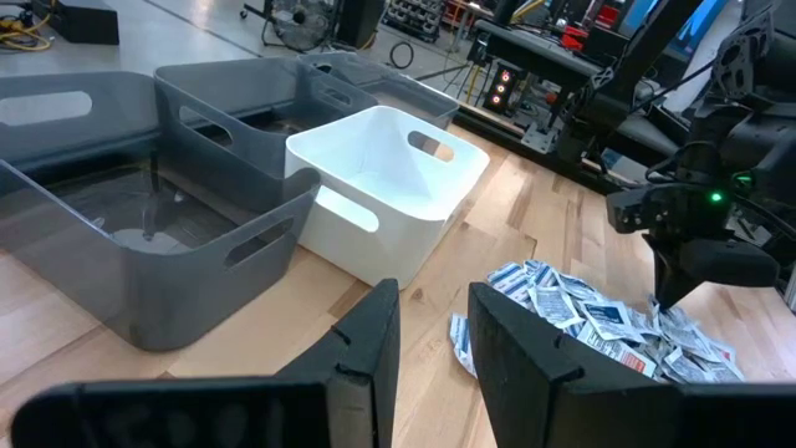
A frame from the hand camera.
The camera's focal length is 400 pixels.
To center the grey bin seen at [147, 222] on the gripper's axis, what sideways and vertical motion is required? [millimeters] 224 mm left; 58 mm down
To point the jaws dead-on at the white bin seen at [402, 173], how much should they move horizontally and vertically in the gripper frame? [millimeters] 10 mm left; 51 mm down
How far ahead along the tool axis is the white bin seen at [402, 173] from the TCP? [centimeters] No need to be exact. ~37 cm
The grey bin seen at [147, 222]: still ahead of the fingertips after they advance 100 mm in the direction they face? yes
